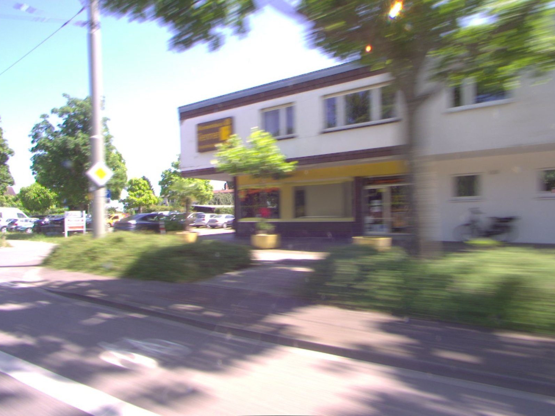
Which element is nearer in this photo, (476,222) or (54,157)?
(476,222)

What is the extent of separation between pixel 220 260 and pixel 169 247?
164 centimetres

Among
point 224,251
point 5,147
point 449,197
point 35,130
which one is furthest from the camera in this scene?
point 35,130

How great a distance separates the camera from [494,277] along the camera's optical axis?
4.64 m

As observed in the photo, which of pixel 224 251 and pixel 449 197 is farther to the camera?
pixel 449 197

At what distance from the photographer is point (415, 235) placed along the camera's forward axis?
5.91 meters

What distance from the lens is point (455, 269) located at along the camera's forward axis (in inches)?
202

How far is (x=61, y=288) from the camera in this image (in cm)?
742

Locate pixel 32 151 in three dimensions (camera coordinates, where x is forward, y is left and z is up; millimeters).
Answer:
(23371, 16704, 3693)

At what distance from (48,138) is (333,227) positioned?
2020cm

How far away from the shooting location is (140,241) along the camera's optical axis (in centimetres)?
965

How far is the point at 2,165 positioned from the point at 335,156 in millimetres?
20237

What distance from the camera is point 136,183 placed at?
4951 cm

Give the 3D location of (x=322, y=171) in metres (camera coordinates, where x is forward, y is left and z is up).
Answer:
(16.28, -2.13, 1.66)

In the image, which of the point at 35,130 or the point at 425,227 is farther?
the point at 35,130

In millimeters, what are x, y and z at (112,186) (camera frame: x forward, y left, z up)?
(24389, 11728, 1455)

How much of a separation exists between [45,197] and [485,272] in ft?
203

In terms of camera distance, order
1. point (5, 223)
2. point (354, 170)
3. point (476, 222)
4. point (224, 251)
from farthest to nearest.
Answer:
point (5, 223), point (354, 170), point (476, 222), point (224, 251)

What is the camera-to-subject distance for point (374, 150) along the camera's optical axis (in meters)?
12.9

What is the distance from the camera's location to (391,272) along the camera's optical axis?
17.3ft

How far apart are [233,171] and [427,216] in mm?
8319

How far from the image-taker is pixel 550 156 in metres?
11.5

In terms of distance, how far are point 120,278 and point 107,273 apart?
79 cm
